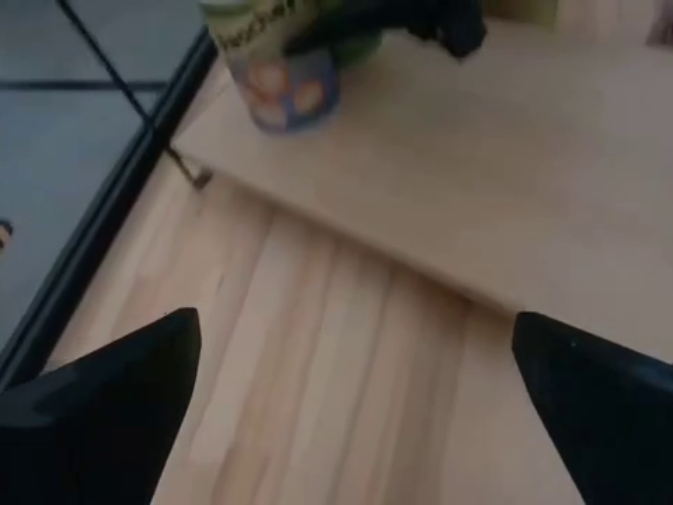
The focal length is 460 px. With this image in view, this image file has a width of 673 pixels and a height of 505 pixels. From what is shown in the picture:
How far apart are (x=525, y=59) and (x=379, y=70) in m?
0.099

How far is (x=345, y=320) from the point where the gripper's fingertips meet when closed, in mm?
175

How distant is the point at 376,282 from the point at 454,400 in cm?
8.6

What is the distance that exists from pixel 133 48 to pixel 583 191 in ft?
7.780

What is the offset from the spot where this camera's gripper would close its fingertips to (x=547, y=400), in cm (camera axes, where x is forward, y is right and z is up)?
(-1.3, 3.7, -1.1)

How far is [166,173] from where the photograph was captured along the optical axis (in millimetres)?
387

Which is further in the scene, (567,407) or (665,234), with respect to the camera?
(665,234)

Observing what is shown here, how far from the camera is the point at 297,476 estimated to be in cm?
24.2

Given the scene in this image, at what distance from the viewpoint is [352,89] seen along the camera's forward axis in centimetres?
32.9

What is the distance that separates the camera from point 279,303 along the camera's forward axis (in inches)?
11.77

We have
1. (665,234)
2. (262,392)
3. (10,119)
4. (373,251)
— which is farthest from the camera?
(10,119)

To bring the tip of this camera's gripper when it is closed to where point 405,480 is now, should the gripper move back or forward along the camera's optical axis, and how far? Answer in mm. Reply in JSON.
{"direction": "forward", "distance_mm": 121}

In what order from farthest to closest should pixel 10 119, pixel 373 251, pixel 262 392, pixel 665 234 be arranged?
1. pixel 10 119
2. pixel 373 251
3. pixel 262 392
4. pixel 665 234

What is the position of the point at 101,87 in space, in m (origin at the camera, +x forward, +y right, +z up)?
(2.006, -1.053, 0.738)

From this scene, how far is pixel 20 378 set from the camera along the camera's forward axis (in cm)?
29.6

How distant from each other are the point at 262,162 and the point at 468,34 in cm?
14.8

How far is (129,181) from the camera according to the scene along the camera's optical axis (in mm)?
369

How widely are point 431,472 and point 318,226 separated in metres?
0.172

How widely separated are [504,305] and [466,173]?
0.274 feet

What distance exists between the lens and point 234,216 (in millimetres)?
345

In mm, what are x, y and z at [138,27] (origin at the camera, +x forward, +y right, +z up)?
(2225, -985, 1116)

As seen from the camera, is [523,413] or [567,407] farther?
[523,413]

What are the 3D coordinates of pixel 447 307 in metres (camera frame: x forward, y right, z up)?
(0.273, 0.067, -0.033)

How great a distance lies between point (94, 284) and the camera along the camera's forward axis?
34.0cm

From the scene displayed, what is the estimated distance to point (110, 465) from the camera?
6.7cm

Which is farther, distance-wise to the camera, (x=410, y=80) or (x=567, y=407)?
(x=410, y=80)

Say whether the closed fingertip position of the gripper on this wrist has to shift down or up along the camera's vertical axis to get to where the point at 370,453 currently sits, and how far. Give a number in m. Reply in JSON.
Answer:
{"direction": "down", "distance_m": 0.087}
